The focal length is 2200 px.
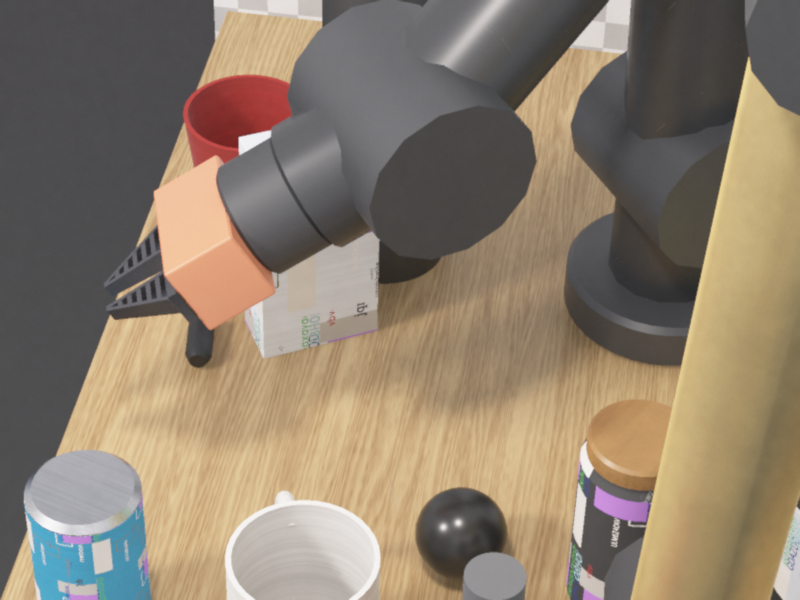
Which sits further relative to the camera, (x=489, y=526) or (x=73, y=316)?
(x=73, y=316)

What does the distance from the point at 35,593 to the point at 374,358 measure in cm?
29.5

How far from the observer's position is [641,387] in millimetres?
1484

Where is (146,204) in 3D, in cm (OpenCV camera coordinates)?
(-34.1, -12.8, 296.0)

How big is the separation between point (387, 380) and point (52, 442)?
3.988 feet

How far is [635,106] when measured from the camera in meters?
1.412

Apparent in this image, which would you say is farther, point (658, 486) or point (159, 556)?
point (159, 556)

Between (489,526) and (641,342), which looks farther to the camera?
(641,342)

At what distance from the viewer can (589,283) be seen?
59.42 inches

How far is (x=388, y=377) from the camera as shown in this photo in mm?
1486

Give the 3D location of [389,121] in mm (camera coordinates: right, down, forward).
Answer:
(-6, -98, 1213)

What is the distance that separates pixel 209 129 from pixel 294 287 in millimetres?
160

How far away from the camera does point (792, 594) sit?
4.218 ft

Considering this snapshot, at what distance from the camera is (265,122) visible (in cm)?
157.0

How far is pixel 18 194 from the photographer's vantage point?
297.1 centimetres

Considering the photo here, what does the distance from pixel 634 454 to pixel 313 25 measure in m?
0.662

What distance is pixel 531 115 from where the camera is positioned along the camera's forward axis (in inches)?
67.27
